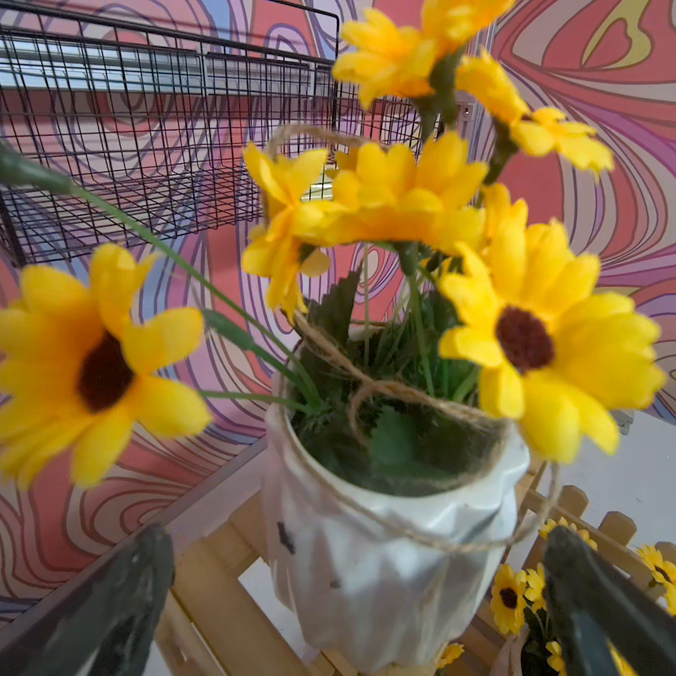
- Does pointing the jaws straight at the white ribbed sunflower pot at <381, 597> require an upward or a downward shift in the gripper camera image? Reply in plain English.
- Nudge it down.
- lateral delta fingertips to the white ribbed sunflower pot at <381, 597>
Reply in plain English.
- 8 mm to the right, roughly.
